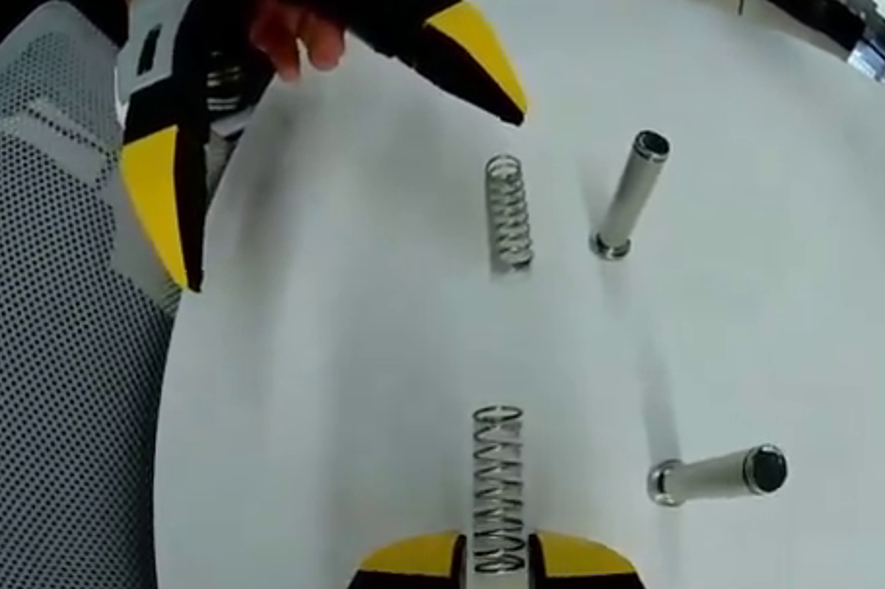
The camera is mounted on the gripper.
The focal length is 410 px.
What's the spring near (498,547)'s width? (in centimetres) 1.6 centimeters
